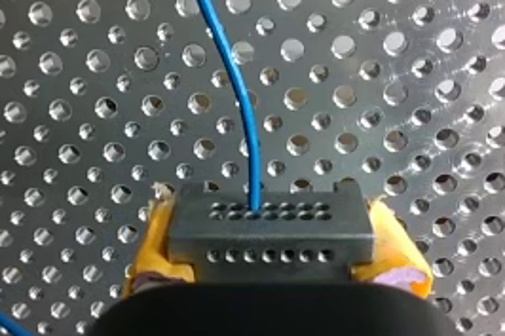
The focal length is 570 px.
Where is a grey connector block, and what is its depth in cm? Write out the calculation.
Pixel: (295, 242)
Endpoints: (169, 234), (372, 231)
Size in pixels = sqrt((372 - 169)^2 + (234 - 231)^2) = 203 px
Physical size ≈ 3.9 cm
Distance = focal length * physical size / size in pixels = 570 * 3.9 / 203 = 11.0 cm
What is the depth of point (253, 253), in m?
0.11
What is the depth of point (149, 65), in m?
0.23
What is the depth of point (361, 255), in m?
0.11
